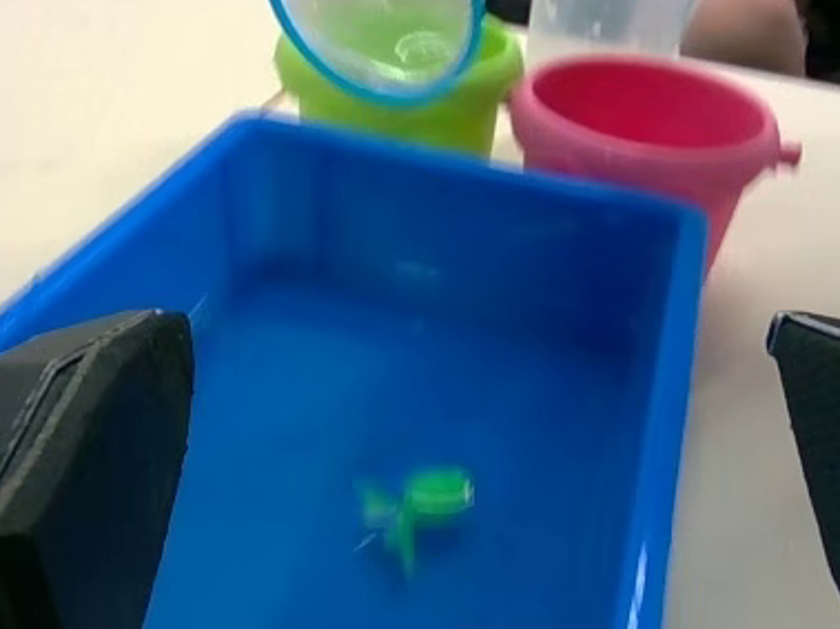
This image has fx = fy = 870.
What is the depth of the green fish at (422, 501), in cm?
28.1
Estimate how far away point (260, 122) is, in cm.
32.7
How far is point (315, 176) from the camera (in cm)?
33.6
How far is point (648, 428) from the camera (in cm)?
22.4
